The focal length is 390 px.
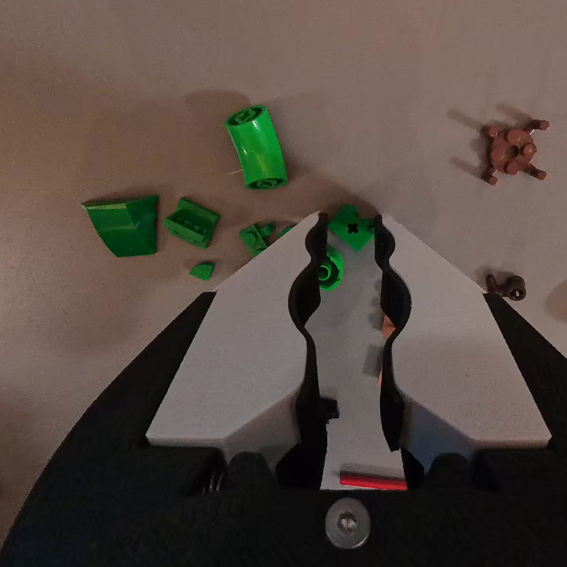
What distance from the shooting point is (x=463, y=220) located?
142 mm

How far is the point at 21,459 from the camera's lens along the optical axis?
0.814 feet

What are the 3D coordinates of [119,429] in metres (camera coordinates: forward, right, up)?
(0.074, -0.026, -0.024)

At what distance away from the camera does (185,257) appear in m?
0.174

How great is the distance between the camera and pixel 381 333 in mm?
171

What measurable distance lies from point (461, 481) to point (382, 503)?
13mm

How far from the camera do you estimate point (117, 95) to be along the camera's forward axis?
15.1 centimetres

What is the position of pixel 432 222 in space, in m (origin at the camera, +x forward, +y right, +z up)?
(0.145, 0.060, 0.025)

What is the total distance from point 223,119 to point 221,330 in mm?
91

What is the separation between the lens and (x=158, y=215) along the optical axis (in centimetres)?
16.8

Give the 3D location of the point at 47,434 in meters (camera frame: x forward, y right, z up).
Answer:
(0.236, -0.118, -0.076)

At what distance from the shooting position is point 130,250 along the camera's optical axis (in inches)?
6.80

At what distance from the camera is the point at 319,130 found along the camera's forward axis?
0.140 m

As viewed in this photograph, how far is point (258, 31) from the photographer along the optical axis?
0.130 meters

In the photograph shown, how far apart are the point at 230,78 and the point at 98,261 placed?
96mm
